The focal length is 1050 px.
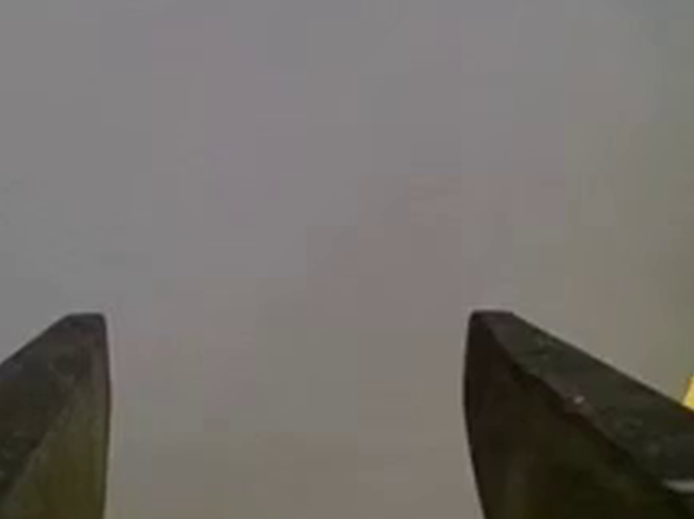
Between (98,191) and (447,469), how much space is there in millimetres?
104

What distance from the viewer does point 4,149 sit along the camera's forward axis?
0.206 metres

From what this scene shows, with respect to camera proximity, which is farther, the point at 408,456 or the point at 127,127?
the point at 408,456

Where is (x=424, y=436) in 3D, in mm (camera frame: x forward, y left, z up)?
(249, -17, -40)

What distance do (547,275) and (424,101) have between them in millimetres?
52

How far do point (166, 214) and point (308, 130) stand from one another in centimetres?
3.8

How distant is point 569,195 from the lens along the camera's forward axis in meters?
0.264

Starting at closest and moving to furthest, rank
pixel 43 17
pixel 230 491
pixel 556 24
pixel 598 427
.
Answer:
pixel 598 427 → pixel 43 17 → pixel 230 491 → pixel 556 24

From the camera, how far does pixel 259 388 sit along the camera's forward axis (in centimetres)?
23.2

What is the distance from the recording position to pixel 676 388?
0.279 m

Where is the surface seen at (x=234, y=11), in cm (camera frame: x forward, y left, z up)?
(22.6, 2.5, 5.4)

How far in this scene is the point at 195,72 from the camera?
0.222 meters

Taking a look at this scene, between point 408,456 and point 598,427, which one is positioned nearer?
point 598,427

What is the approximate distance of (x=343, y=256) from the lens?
23.9 cm

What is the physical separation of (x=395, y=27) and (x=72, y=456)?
179 mm

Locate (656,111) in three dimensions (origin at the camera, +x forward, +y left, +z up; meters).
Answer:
(0.274, -0.076, 0.038)

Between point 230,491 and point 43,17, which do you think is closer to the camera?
point 43,17

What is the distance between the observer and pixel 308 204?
0.235 meters

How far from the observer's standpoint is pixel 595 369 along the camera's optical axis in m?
0.094

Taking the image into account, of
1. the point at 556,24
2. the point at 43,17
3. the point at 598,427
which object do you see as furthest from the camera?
the point at 556,24

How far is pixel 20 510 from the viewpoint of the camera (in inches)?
2.66

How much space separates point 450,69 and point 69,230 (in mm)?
97

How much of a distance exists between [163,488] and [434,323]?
0.073 meters
